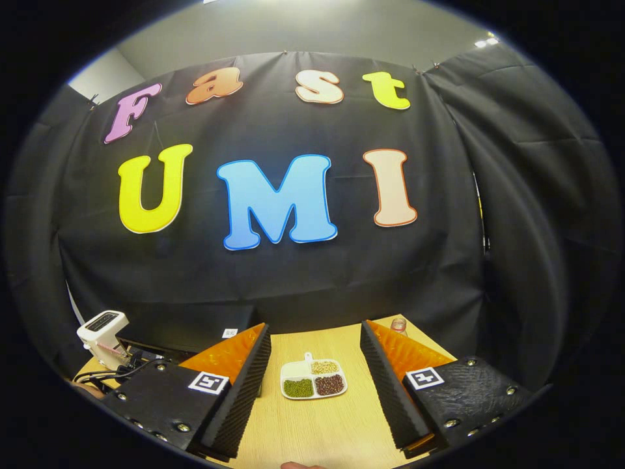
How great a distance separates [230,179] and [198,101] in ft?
1.31

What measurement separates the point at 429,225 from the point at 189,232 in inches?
30.58

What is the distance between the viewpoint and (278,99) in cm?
54.3

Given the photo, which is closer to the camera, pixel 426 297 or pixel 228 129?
pixel 228 129

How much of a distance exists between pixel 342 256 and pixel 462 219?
0.49 m

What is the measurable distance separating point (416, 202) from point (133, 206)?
94.1 cm

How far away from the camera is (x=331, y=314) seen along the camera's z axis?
63.5 centimetres

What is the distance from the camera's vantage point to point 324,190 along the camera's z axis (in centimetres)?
58.6

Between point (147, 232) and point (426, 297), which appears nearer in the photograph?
point (147, 232)

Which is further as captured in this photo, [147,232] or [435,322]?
[435,322]

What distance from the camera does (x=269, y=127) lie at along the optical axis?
1.796 feet

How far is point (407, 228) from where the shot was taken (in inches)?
25.00

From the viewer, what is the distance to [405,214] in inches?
24.47

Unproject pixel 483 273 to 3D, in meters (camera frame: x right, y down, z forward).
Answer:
(0.717, 0.178, 0.635)

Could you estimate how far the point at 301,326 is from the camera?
2.057 feet

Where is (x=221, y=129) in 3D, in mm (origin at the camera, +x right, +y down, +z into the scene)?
(-283, -374, 524)

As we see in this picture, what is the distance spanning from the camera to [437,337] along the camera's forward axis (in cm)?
65.0

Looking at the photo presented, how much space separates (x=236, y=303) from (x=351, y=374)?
1.359 ft

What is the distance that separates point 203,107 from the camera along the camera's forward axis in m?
0.51

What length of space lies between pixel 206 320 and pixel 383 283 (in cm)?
54.5

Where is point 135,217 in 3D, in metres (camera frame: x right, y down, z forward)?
(-0.572, -0.068, 0.488)
